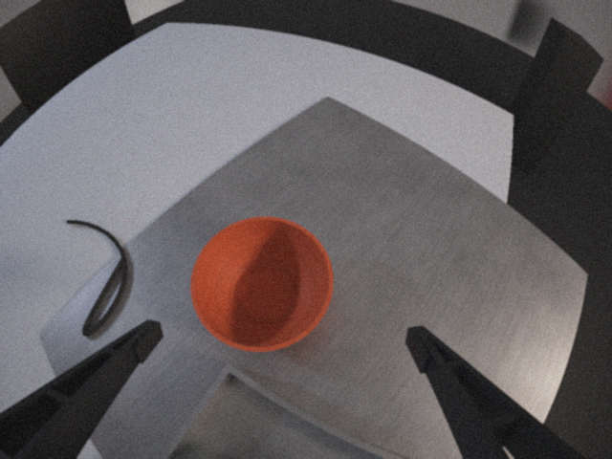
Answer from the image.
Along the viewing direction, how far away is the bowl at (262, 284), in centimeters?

I'd say 22.9 cm.

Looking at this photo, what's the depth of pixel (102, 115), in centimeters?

Roughly 38.2 cm from the viewpoint.

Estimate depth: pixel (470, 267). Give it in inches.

It's about 9.4 in away.

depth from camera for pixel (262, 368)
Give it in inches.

Maybe 7.8 in.

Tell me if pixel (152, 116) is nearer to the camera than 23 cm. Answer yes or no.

No.

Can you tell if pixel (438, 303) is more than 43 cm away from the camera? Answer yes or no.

No.

